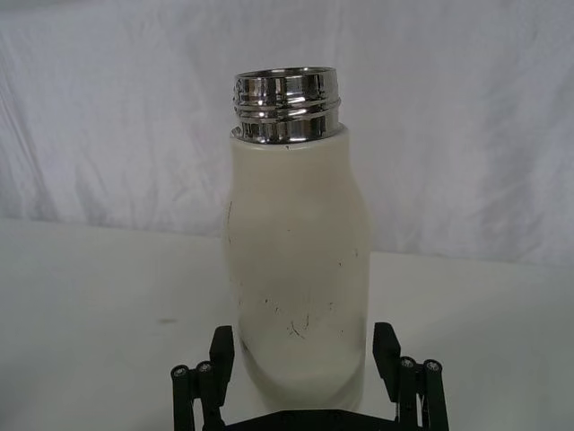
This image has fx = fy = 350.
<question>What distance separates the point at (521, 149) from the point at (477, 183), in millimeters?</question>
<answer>~59 millimeters</answer>
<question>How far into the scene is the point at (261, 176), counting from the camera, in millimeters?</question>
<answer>~123 millimeters</answer>
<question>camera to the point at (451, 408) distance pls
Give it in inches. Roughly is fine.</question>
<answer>~10 inches</answer>
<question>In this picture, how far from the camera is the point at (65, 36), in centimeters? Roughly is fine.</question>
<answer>~49 centimeters</answer>
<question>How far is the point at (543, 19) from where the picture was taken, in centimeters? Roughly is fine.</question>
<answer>~35 centimeters</answer>
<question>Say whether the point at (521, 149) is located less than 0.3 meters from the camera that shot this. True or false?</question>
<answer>false</answer>
